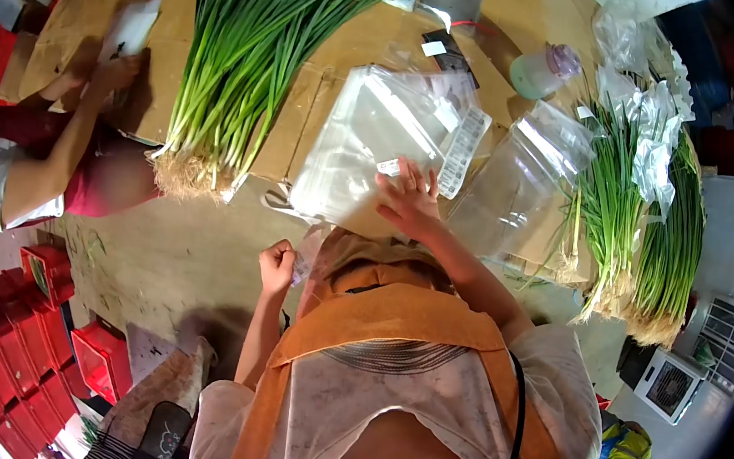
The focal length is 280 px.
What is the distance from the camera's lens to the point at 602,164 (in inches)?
22.80

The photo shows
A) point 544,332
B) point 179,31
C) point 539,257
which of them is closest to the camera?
point 544,332

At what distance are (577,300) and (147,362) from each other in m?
2.654

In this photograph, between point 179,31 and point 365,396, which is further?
point 179,31

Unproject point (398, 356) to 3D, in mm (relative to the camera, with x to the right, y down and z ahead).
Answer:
(30, 116, 237)

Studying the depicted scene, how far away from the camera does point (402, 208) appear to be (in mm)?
509

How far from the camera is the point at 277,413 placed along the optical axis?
0.196 metres

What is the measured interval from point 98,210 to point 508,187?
117.0 cm

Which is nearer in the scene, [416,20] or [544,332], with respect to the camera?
[544,332]

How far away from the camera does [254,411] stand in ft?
0.645

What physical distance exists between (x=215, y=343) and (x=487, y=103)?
1811mm

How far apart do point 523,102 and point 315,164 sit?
513 millimetres

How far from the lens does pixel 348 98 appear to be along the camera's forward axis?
0.495 meters

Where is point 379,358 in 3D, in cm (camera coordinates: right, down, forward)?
(1.2, 11.8, 23.6)

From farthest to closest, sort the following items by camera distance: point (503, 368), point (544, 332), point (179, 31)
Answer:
point (179, 31)
point (544, 332)
point (503, 368)

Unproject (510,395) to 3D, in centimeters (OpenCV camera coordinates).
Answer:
(12.3, 14.2, 18.5)

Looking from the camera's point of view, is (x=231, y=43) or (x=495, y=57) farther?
(x=495, y=57)

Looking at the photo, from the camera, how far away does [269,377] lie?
231 mm

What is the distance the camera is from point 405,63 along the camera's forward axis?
0.503 m

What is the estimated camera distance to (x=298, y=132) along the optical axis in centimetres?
52.1

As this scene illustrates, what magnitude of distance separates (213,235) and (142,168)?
90.4 cm

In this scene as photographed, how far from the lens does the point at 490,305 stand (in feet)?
1.330

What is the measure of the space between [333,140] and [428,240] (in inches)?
9.94
